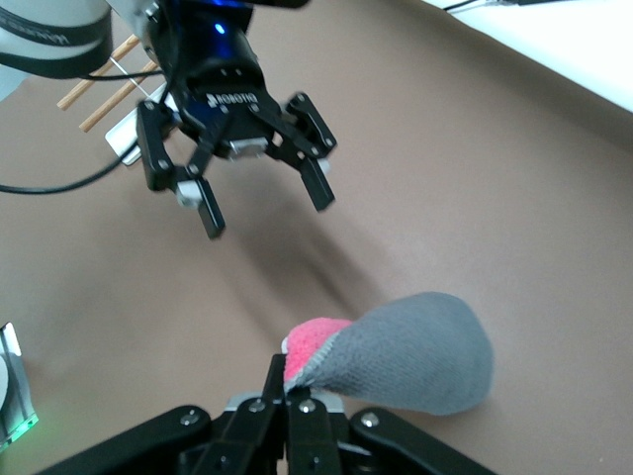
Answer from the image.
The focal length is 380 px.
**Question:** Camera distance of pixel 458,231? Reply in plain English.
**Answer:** About 51.7 cm from the camera.

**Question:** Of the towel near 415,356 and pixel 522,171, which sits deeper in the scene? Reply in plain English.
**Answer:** I think pixel 522,171.

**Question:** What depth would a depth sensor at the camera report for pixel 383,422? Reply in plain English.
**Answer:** 10.8 cm from the camera.

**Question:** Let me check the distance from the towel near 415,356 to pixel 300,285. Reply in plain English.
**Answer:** It comes to 38.1 cm.

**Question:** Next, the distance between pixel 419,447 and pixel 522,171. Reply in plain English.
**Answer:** They're about 51.8 cm apart.

